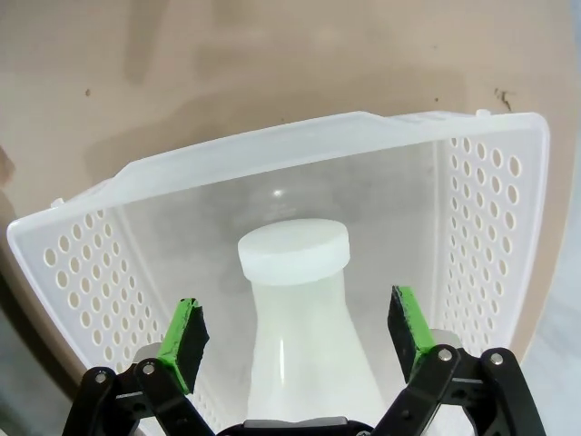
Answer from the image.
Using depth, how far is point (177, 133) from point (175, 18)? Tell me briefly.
The straight-line distance between point (177, 133) and point (175, 18) is 2.4 inches.
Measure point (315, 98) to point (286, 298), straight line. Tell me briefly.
The vector from point (315, 98) to point (286, 298) has a length of 3.8 inches.
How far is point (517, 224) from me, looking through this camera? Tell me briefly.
Measured from the camera, point (517, 224) is 4.4 inches away.
